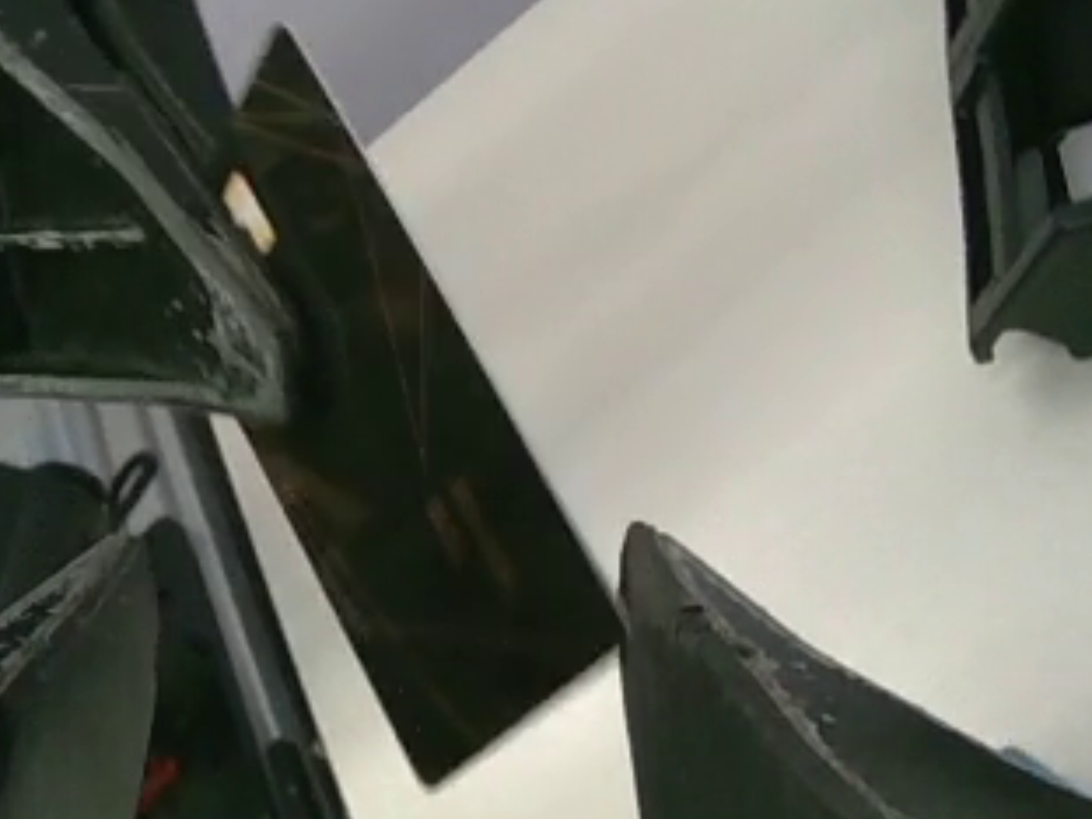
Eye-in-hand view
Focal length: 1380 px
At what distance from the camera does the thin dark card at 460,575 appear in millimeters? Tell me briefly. About 165 mm from the camera.
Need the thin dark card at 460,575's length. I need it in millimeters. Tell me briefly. It measures roughly 83 mm.
